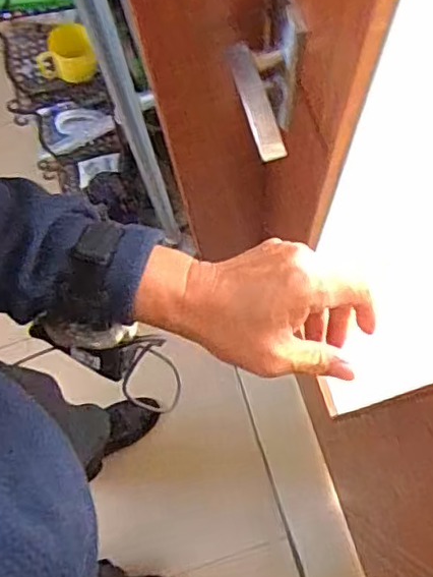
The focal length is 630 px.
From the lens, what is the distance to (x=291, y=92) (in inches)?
24.31

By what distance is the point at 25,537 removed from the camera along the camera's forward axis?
39.9 centimetres

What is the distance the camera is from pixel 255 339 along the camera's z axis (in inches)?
15.49

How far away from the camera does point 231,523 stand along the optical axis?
4.612 feet

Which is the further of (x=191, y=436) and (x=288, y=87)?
(x=191, y=436)

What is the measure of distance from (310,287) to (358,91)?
160mm

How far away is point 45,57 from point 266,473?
3.129 ft

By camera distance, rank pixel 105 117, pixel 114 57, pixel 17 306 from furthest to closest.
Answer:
pixel 105 117 > pixel 114 57 > pixel 17 306

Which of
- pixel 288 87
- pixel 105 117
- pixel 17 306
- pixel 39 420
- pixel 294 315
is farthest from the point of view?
pixel 105 117

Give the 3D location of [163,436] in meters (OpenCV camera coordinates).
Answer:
(-0.117, 0.322, 1.420)

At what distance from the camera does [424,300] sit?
1.029 meters

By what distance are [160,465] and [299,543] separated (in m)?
0.337

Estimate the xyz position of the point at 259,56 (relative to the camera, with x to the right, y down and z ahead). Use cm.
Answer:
(4.0, -21.4, 56.4)

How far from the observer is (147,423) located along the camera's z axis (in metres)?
1.412

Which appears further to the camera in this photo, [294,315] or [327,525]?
[327,525]

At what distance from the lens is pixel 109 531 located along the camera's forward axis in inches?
55.93

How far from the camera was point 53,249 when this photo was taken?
39.7 centimetres

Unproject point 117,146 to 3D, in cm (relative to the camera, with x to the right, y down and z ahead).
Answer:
(-23.4, -33.6, 146.5)

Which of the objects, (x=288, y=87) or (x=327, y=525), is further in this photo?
(x=327, y=525)

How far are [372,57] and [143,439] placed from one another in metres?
1.153

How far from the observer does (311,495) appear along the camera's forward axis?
1.362 m

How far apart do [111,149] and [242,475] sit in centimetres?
79.7

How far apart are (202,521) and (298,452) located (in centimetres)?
26.0
